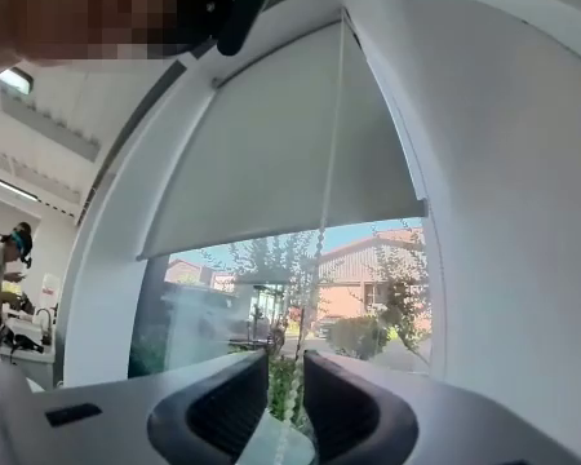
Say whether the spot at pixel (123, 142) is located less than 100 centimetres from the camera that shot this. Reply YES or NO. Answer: NO
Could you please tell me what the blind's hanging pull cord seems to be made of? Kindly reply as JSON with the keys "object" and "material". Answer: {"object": "pull cord", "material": "plastic beads"}
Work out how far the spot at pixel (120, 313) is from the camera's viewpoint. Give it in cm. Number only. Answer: 45.1
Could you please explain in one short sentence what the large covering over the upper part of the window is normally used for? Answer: It is normally used to block sunlight and give privacy.
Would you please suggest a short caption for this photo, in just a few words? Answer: Gripper facing a sunny window
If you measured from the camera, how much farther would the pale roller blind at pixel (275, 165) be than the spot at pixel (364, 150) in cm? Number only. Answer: 8.4
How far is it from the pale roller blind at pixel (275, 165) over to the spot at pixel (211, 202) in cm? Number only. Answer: 17.7
